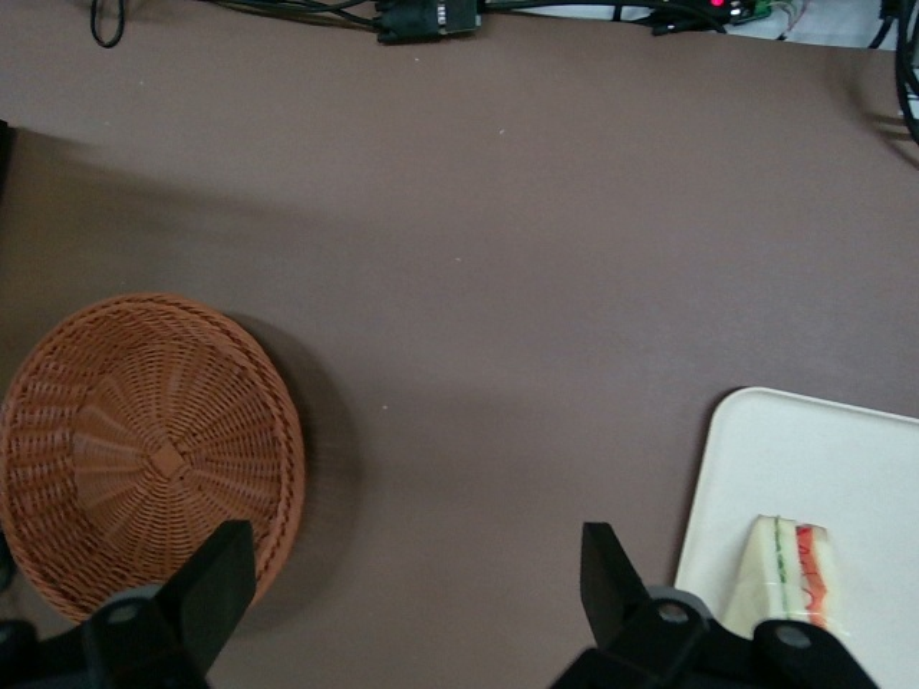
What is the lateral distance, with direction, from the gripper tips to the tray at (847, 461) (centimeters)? Around 30.4 centimeters right.
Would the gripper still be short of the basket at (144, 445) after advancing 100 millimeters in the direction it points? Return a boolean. True
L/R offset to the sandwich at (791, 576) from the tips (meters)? 0.247 meters right to line up with the sandwich at (791, 576).
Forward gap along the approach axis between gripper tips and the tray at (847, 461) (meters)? Approximately 0.244 meters.
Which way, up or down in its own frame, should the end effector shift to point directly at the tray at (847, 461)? In the gripper's frame, pointing straight at the tray at (847, 461) requires the gripper to move down.
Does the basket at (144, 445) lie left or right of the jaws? Left for the basket at (144, 445).
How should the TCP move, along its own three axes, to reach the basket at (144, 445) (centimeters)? Measured from the fingertips in the end effector's frame, the basket at (144, 445) lies 27.7 centimeters left, 8.9 centimeters down and 33.2 centimeters forward.
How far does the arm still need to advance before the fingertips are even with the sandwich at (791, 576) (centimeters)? 20.7 centimeters forward.
